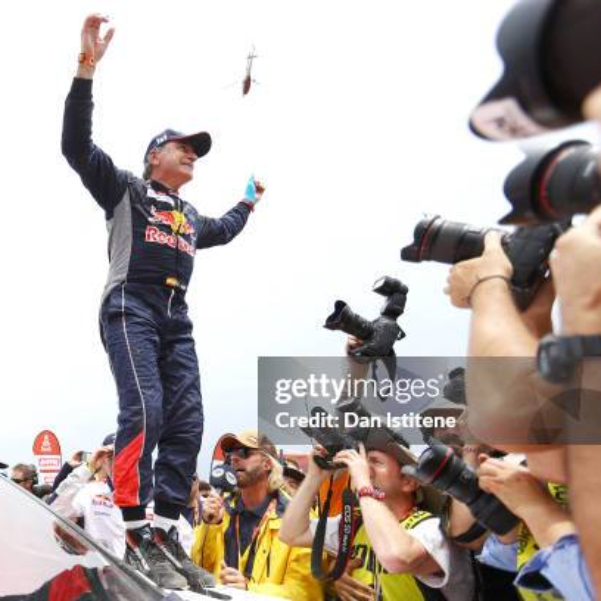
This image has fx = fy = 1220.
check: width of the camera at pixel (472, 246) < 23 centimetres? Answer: yes
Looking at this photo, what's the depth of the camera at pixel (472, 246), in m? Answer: That's 2.335 metres.
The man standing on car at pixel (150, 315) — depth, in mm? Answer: Roughly 4059 millimetres.
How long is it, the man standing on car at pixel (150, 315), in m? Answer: My estimate is 1.900 metres.
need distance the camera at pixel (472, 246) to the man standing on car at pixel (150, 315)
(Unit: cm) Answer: Straight line: 185.0 centimetres.
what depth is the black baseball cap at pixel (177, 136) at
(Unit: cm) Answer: That's 441.4 centimetres.
